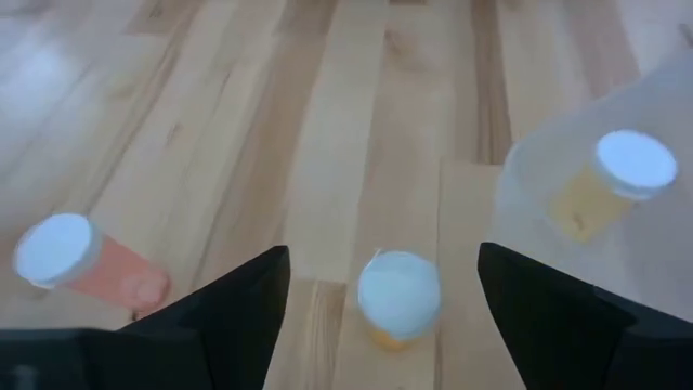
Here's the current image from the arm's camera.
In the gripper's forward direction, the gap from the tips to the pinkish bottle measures 1 centimetre.
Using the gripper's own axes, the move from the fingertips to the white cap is 1 centimetre right, 1 centimetre down and 0 centimetres back.
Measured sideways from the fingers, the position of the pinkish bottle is 11 centimetres left.
